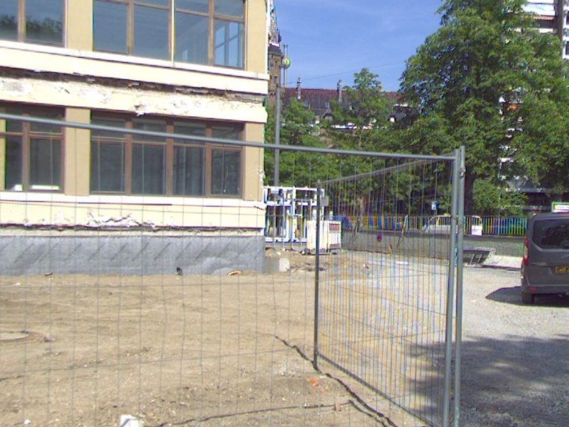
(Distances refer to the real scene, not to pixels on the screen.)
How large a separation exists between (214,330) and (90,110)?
14329 mm

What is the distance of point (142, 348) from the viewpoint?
809 centimetres

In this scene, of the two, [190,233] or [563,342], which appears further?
[190,233]

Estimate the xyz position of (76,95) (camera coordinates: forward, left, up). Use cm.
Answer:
(2209, 623, 342)

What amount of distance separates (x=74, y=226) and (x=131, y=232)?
5.70 ft

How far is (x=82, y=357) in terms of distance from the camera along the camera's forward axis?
756cm

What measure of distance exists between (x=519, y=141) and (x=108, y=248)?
17227 millimetres

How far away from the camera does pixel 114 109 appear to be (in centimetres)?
2272

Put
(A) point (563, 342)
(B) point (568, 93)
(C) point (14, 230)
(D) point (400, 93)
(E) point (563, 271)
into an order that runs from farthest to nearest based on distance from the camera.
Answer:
1. (D) point (400, 93)
2. (B) point (568, 93)
3. (C) point (14, 230)
4. (E) point (563, 271)
5. (A) point (563, 342)

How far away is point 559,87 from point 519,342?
26.0 meters

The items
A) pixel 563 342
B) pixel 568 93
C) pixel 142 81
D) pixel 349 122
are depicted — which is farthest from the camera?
pixel 349 122

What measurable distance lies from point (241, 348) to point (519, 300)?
799 centimetres

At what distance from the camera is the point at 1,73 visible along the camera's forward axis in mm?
21364

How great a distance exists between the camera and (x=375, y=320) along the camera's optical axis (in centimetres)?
1152

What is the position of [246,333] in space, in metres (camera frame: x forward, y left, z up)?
(9.63, 0.51, -1.56)

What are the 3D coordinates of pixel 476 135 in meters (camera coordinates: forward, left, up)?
(32.13, -8.76, 3.43)

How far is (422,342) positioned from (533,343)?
4.93 ft

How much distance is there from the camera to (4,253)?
21.2 meters

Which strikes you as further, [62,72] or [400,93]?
[400,93]

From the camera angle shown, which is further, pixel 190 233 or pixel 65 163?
pixel 190 233

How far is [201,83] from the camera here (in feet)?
77.9

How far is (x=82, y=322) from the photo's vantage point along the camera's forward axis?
10.2 metres

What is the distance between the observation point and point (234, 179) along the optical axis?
24.6m
